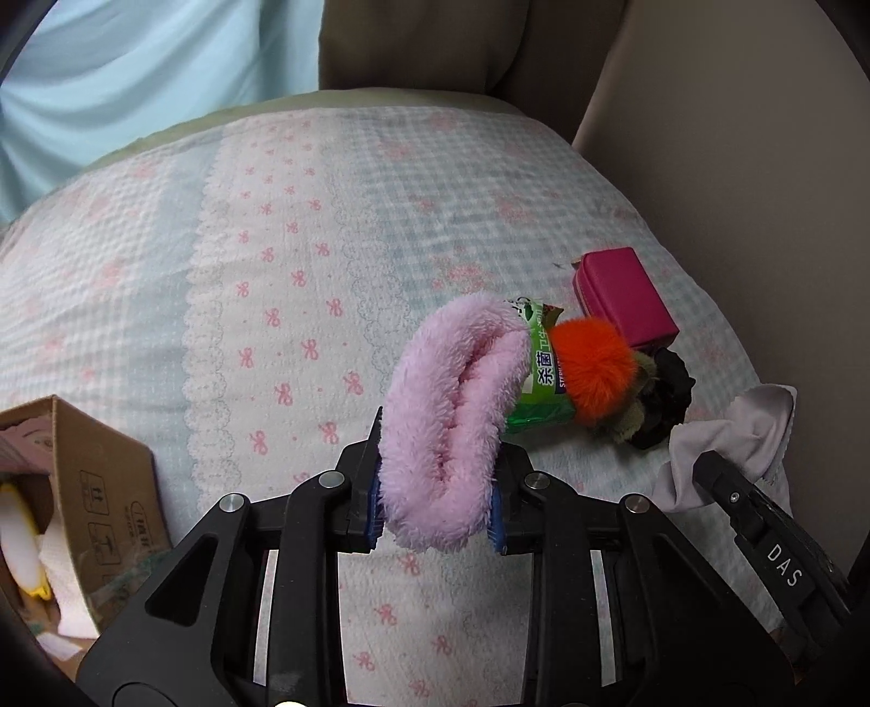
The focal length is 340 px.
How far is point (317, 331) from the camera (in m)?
0.230
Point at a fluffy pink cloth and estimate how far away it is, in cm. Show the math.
Pixel: (460, 374)
Edges: (384, 402), (499, 434)
Size in the image = sqrt((499 - 384)^2 + (434 - 402)^2) = 119 px
True size ≈ 3.2 cm
Depth = focal length * true size / size in the image = 340 * 3.2 / 119 = 9.1 cm
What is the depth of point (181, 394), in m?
0.185
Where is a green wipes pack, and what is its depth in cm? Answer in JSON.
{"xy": [545, 403], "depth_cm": 18.4}
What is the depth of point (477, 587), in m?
0.159
